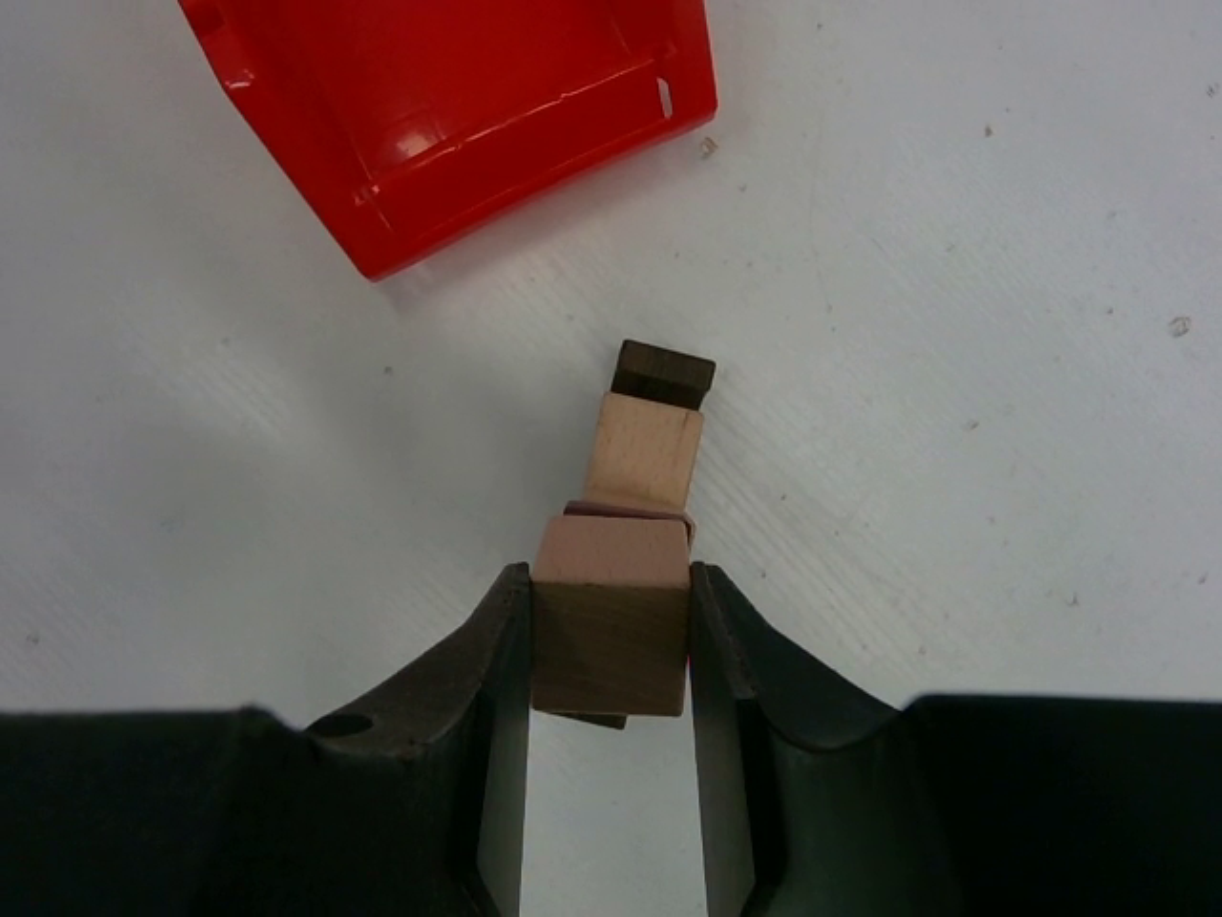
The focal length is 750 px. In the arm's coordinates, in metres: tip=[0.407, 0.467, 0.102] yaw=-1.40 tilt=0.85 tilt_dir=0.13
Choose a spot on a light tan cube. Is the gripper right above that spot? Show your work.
Light tan cube: at (611, 616)
Where the gripper would land: (619, 560)
Error right in the image ≈ -0.002 m
Error up in the image ≈ -0.007 m
Image right, in the arm's axes = (cos(yaw), sin(yaw)) = (cos(-1.40), sin(-1.40)) = (0.170, -0.985)
Image up, in the arm's axes = (-sin(yaw), cos(yaw)) = (0.985, 0.170)
Move = error right · image right + error up · image up = -0.002 · (0.170, -0.985) + (-0.007) · (0.985, 0.170) = (-0.007, 0.001) m
New position = tip + move = (0.407, 0.467) + (-0.007, 0.001) = (0.400, 0.468) m
Length of the move = √((-0.007)² + 0.001²) = 0.007 m
Lined up (within 0.02 m)? 0.007 < 0.02, so yes
